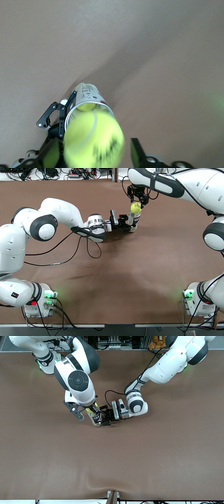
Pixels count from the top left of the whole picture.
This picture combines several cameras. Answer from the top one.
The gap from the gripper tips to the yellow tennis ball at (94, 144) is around 0.9 cm.
